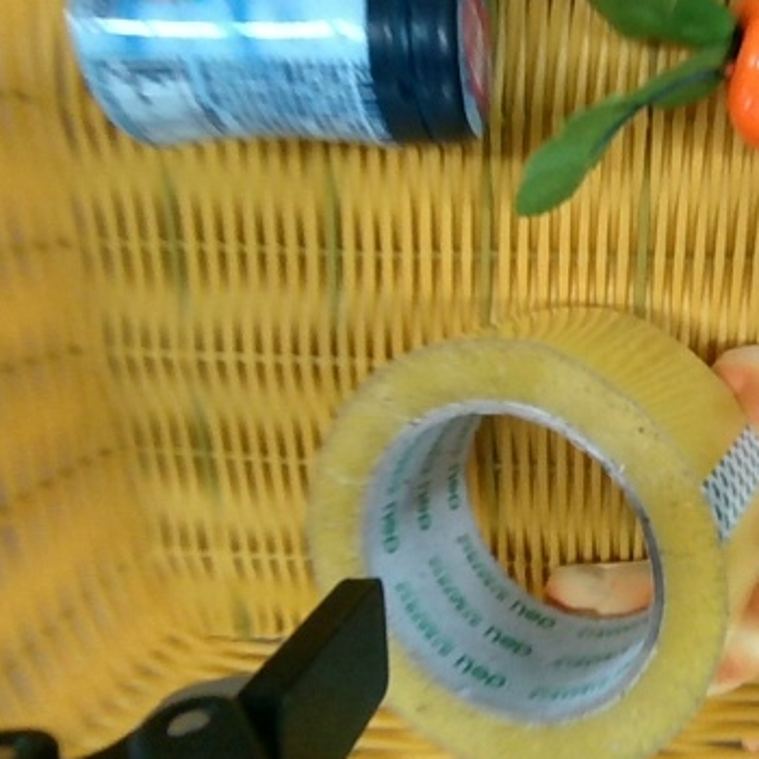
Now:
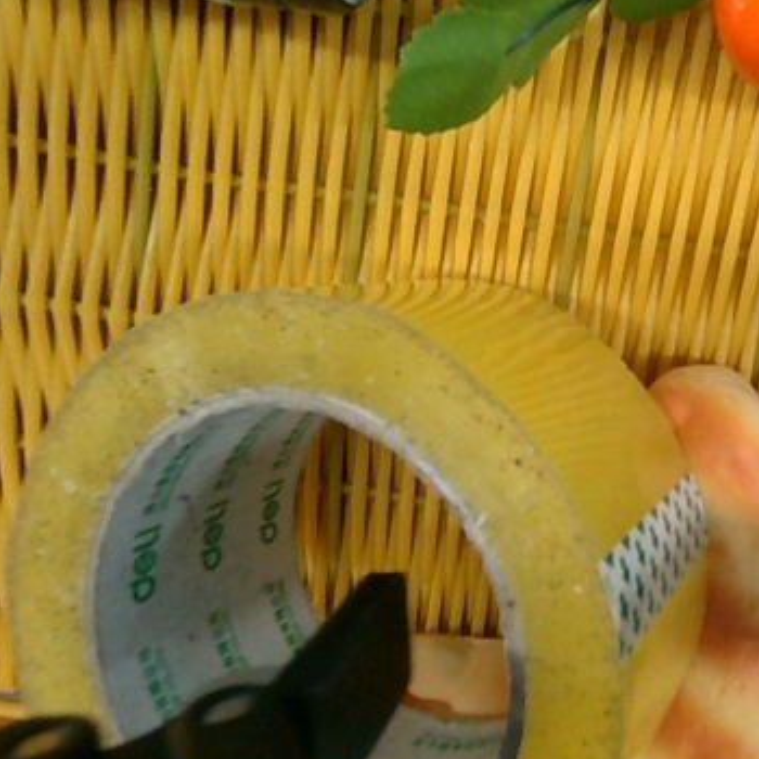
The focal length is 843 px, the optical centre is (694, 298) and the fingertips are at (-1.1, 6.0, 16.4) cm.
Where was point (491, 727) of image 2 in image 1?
[630, 619]
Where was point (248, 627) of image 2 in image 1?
[453, 567]
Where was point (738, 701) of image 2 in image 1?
out of view
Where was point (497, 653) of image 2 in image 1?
[626, 569]
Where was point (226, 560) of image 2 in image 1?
[433, 522]
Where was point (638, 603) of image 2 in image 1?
[727, 511]
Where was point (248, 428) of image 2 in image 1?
[442, 430]
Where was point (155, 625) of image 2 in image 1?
[401, 568]
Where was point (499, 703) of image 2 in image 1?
[634, 600]
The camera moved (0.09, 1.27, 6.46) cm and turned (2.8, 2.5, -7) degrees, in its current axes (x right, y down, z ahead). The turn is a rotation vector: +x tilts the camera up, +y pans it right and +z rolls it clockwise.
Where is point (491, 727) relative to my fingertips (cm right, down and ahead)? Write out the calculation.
Match in image 1: (630, 619)
Lens distortion: small
Without the rotation = (630, 619) rotated by (-2.8, -2.5, 7) degrees = (549, 656)
Shift in y = 656 - 727 = -71 px
Pixels from centre = 656 - 298 = 358 px
Depth = (focal length · move down - pixels from centre · move ahead) / shift = (843 · 1.27 - 358 · 6.46) / (-71) = (1070.61 - 2312.68) / (-71) = -1242.07 / (-71) = 17.5 cm
Right of the camera = (x - centre x) · depth / focal length = (491 - 694) · 17.5 / 843 = -4.2 cm
Down from the camera = (y - centre y) · depth / focal length = (727 - 298) · 17.5 / 843 = 8.9 cm
Offset = (right, down, depth) - fingertips = (-4.2, 8.9, 17.5) - (-1.1, 6.0, 16.4) = (-3.1, 2.9, 1.1) cm
Would closing now pinch that exact spot? no
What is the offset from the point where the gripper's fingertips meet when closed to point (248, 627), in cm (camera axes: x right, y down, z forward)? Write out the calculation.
Match in image 1: (453, 567)
Lens distortion: small
Without the rotation = (453, 567) rotated by (-2.8, -2.5, 7) degrees = (374, 582)
Shift in x = 374 - 248 = 126 px
Pixels from centre = 374 - 694 = -320 px
Depth = (focal length · move right - pixels from centre · move ahead) / shift = (843 · 0.09 - (-320) · 6.46) / 126 = (75.87 - (-2067.2)) / 126 = 2143.07 / 126 = 17.0 cm
Right of the camera ≈ -9.1 cm
Down from the camera ≈ 6.8 cm
Offset = (right, down, depth) - fingertips = (-9.1, 6.8, 17.0) - (-1.1, 6.0, 16.4) = (-8.0, 0.8, 0.6) cm
Would closing now pinch that exact spot? no
